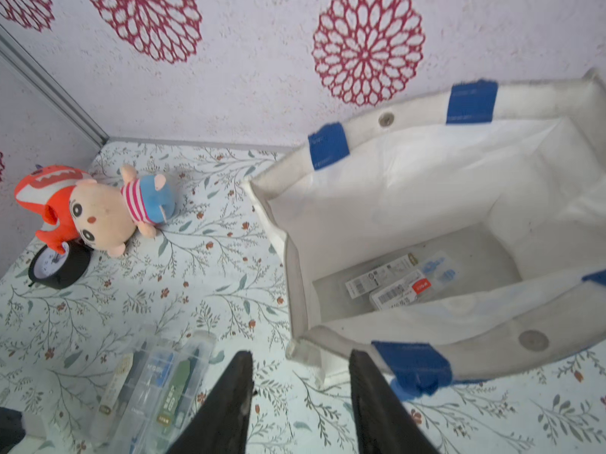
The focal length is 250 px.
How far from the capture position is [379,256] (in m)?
0.397

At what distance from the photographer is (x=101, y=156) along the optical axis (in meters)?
0.675

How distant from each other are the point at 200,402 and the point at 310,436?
159mm

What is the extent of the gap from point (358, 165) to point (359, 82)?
238 millimetres

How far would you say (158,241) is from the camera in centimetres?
50.3

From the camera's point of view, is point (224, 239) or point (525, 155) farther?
point (224, 239)

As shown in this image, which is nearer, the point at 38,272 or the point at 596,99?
the point at 596,99

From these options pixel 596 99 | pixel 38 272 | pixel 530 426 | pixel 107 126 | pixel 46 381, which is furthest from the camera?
pixel 107 126

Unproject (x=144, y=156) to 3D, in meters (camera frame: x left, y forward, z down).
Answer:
(0.408, 0.646, -0.171)

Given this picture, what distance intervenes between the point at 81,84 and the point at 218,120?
0.346 metres

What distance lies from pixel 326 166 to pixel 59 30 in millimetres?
633

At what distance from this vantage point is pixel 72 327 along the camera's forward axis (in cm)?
44.9

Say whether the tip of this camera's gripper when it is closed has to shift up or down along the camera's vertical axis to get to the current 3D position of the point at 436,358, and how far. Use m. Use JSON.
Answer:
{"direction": "down", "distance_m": 0.026}

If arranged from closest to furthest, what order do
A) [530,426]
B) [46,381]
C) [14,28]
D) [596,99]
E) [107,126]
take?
[596,99]
[530,426]
[46,381]
[14,28]
[107,126]

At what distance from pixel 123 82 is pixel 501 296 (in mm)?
751

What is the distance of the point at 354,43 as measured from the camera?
1.274 ft

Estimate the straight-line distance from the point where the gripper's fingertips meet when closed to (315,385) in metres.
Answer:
0.290

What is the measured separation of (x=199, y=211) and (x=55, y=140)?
47.7 cm

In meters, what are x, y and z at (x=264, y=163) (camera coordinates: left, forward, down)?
(0.084, 0.559, -0.132)

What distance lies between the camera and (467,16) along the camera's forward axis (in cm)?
33.0

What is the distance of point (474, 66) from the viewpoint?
0.375m

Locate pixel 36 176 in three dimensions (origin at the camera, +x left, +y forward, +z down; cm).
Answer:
(54.0, 50.7, -9.5)

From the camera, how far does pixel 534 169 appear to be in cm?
26.5

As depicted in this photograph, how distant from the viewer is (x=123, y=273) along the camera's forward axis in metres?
0.482

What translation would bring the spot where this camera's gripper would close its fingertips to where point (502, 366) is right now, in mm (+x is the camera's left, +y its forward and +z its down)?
(-116, 53, 27)

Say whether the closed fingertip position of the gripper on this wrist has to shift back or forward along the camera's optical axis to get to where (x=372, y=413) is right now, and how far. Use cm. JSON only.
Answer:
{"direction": "back", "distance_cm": 2.1}

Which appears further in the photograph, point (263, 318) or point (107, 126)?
point (107, 126)
